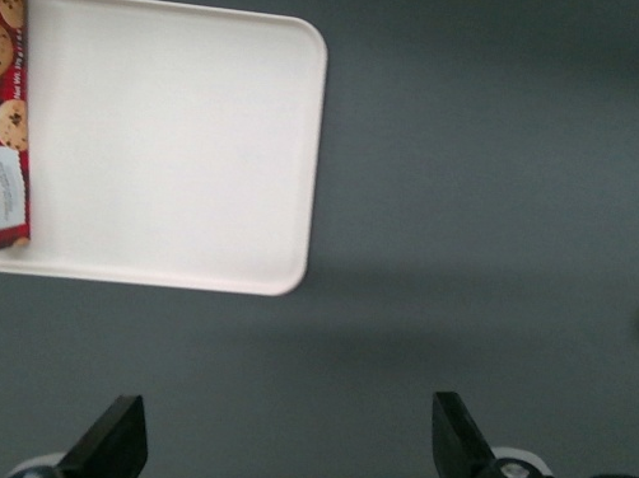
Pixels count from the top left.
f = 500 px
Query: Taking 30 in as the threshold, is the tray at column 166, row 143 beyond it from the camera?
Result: no
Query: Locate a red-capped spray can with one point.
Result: can't see any red-capped spray can
